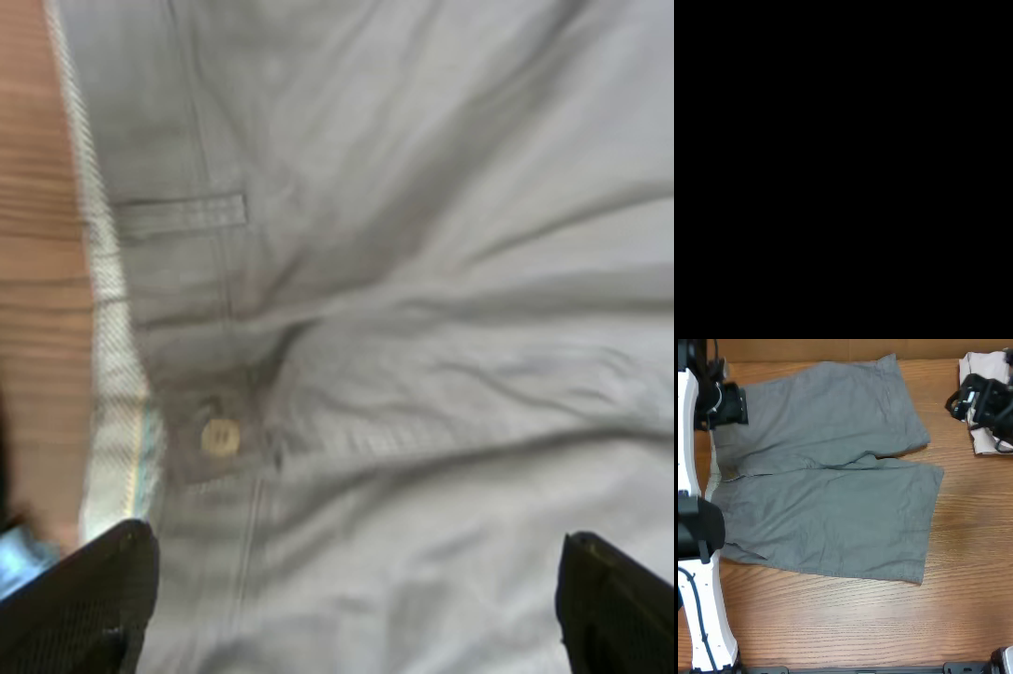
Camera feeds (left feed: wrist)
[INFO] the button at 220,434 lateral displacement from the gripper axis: Left by 6 cm
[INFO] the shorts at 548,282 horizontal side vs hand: Right
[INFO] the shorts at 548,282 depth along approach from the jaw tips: 17 cm
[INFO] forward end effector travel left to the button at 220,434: 15 cm
